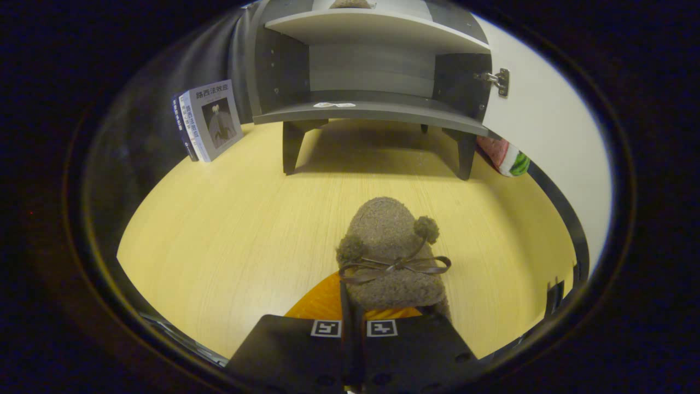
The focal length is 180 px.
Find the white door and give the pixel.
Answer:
(547,142)

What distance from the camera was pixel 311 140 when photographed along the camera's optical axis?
16.45 inches

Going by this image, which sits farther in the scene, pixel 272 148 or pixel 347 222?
pixel 272 148

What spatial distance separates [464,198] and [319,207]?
0.800 ft

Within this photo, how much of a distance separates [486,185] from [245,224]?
17.79 inches

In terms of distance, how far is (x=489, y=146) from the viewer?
34.4 centimetres

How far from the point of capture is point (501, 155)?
30.1 centimetres

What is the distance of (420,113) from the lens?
0.21 metres

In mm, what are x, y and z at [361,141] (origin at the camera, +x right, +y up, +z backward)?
(17, 176, -414)

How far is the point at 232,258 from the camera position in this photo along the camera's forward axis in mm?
184

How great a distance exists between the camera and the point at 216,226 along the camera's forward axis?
0.22 meters

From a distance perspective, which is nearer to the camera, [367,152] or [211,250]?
[211,250]

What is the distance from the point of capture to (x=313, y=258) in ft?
0.64

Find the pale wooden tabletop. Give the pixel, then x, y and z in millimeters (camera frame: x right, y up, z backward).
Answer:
(219, 246), at (-191, -69, -193)

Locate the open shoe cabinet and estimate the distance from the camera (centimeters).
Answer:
(372, 104), 23.7 centimeters

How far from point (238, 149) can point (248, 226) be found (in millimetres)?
339

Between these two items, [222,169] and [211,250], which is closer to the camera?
[211,250]

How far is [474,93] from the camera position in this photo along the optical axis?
0.675ft

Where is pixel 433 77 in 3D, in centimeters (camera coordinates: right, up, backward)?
(23.2, 42.3, -35.5)

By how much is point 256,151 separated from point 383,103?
0.34 metres
